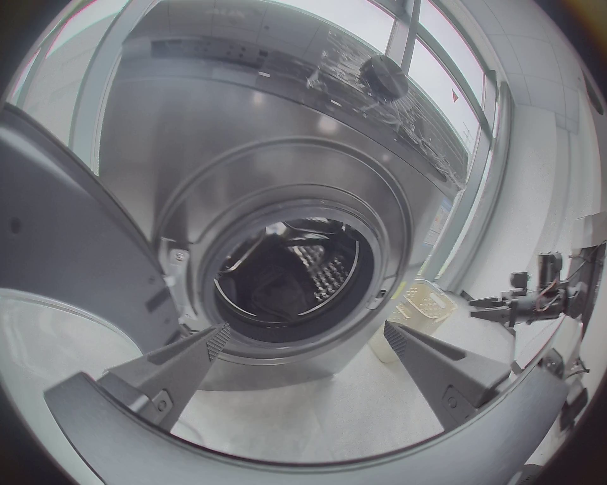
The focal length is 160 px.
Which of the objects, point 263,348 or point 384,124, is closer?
point 384,124

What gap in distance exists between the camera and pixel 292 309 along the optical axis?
359 mm

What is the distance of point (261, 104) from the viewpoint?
0.120 m

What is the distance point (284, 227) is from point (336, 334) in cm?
33.4

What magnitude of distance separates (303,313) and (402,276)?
9.86 inches

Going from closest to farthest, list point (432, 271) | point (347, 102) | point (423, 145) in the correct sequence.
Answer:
point (347, 102)
point (423, 145)
point (432, 271)

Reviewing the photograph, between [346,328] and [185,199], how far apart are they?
1.339 feet

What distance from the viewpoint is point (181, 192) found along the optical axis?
0.139 meters

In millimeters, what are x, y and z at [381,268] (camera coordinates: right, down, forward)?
(152, 50, 298)

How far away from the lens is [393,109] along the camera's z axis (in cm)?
14.6

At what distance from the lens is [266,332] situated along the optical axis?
33.1 centimetres

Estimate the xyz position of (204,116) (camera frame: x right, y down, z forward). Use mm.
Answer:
(-89, -114, 111)

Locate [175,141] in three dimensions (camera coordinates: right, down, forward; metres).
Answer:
(-0.118, -0.095, 0.113)

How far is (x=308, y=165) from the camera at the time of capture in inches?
6.61

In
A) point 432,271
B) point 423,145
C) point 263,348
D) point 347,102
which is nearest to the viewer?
point 347,102

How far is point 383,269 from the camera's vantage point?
30.3 centimetres

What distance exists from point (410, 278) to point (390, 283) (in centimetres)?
6.6

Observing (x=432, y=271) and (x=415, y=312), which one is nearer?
(x=415, y=312)

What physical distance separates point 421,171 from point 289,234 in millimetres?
392

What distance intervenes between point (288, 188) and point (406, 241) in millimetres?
239

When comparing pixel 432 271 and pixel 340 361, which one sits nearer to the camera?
pixel 340 361

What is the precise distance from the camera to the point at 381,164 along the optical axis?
185mm

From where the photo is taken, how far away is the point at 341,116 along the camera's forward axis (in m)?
0.143
